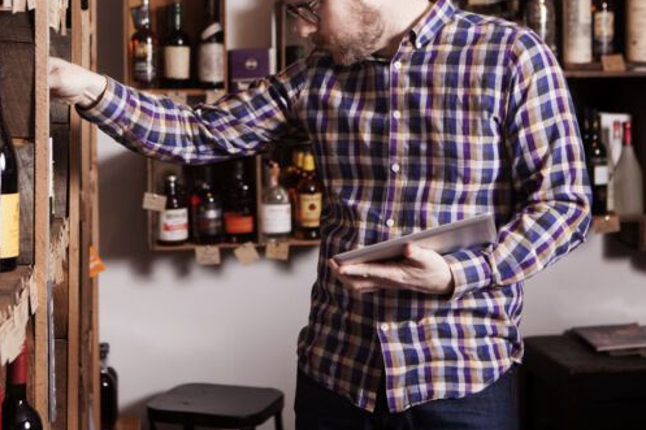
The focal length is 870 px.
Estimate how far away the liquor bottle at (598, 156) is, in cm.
328.7
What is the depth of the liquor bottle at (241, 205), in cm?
327.1
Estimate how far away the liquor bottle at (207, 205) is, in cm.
324.0
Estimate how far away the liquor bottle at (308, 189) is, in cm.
325.0
